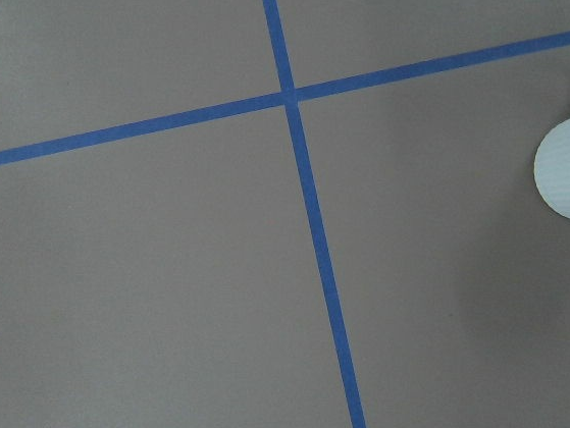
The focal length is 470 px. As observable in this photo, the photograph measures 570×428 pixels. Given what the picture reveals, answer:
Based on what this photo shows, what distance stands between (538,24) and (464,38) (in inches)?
2.22

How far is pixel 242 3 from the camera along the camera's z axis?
0.353m

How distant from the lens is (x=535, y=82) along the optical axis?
1.165ft

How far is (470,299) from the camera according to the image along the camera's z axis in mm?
354

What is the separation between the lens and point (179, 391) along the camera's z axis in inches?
13.85

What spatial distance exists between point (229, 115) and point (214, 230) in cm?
8.6

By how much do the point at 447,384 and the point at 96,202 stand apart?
29.5 centimetres

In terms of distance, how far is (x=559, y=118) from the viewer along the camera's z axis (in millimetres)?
355

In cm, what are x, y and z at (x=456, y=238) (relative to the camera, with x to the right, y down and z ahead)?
(12.7, 1.9, 35.4)

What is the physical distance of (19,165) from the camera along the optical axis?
1.150 ft

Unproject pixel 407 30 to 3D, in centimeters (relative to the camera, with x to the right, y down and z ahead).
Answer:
(9.0, -13.6, 35.4)

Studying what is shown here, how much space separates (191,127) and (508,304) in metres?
0.270

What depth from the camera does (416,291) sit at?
0.354 m

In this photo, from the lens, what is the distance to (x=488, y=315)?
0.354m

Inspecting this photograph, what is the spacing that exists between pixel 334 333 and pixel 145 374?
14.5 centimetres

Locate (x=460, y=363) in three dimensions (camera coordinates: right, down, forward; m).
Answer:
(0.131, 0.112, 0.354)

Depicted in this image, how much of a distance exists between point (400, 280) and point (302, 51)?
0.608 feet

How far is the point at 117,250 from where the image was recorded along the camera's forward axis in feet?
1.153
